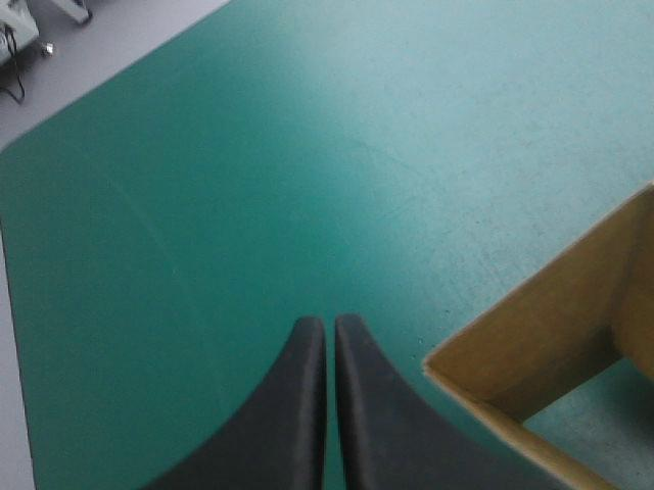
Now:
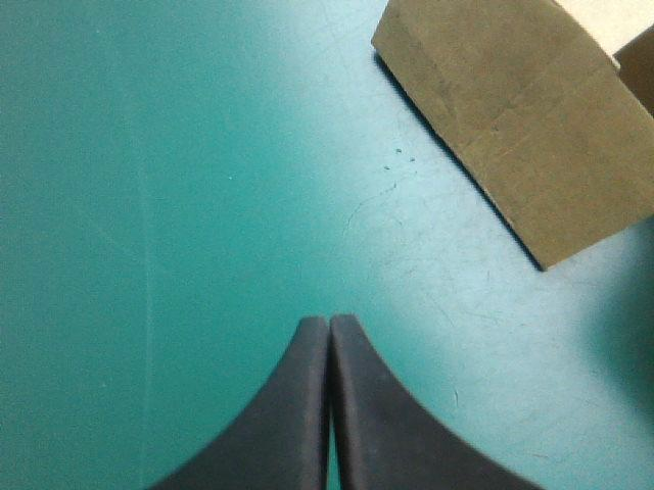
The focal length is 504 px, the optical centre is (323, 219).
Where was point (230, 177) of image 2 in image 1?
hidden
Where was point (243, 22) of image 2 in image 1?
[274, 253]
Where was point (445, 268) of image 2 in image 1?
hidden
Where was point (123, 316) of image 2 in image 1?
out of view
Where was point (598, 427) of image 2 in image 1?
out of view
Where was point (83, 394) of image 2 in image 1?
out of view
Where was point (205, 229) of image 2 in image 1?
hidden
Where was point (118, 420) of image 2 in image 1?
out of view
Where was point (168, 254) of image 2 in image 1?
hidden
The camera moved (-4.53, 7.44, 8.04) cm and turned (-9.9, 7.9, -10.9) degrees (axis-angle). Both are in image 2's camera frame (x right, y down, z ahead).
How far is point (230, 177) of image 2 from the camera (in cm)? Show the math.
In image 1: hidden, so can't triangulate
Depth by eye ~ 32.2 cm
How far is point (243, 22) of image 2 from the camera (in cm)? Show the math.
In image 1: (274, 253)
Lens distortion: small
With the camera's turn undone = (274, 253) rotated by (9.9, -7.9, 10.9) degrees = (205, 149)
Shift in y = 149 - 22 = 127 px
Pixels from centre = 149 - 219 = -70 px
Depth = (focal length * move down - pixels from centre * move ahead) / shift = (504 * 7.44 - (-70) * 8.04) / 127 = (3749.76 - (-562.8)) / 127 = 4312.56 / 127 = 34.0 cm
